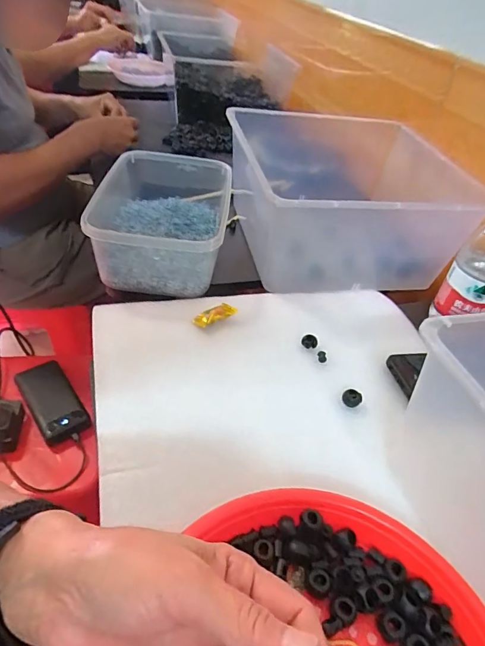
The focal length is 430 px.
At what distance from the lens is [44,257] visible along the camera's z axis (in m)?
0.84

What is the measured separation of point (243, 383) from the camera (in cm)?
43.5

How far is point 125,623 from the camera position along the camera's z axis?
0.17m

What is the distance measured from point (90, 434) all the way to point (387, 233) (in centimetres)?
54.1

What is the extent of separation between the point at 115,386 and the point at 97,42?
1242 mm

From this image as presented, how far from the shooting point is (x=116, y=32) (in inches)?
46.39

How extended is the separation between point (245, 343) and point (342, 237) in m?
0.27

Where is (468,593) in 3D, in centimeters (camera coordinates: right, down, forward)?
(15.2, 18.2, 28.6)

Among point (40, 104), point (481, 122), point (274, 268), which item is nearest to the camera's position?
point (481, 122)

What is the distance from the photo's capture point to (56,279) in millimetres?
861

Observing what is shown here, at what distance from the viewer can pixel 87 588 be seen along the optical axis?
18.0 centimetres

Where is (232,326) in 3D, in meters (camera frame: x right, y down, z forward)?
(-0.011, 0.004, 0.489)

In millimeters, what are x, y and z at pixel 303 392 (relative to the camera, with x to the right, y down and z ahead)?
(61, 70, 430)

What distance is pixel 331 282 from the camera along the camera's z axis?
0.61 metres

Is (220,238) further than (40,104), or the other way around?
(40,104)

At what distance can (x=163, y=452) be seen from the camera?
0.37 metres

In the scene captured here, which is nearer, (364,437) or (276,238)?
(364,437)

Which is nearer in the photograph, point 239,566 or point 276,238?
point 239,566

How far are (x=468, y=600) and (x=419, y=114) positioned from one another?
0.68 metres

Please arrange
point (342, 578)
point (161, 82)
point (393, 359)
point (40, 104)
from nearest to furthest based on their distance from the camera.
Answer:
point (342, 578) < point (393, 359) < point (40, 104) < point (161, 82)

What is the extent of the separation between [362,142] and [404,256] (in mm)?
248

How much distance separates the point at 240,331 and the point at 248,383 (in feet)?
0.24

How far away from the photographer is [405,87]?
0.72m
